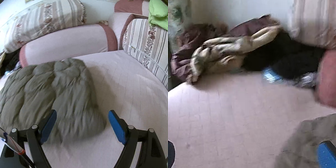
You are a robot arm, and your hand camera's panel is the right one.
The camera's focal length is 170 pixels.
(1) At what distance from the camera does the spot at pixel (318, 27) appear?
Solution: roughly 0.621 m
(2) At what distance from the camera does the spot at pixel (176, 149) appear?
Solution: roughly 0.394 m
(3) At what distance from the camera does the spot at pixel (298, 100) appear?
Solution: roughly 0.615 m
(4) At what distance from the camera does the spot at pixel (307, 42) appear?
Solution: roughly 0.713 m
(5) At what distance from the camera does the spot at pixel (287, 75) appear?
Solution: roughly 0.713 m
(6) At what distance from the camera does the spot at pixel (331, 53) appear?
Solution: roughly 0.664 m
